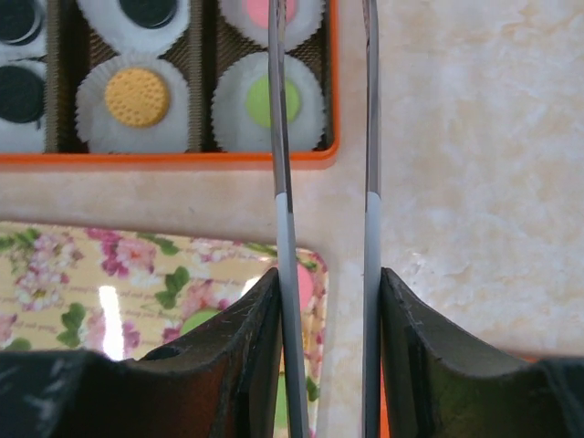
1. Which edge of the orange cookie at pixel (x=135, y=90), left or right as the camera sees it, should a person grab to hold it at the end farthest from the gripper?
Left.
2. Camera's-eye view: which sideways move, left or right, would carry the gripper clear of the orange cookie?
Right.
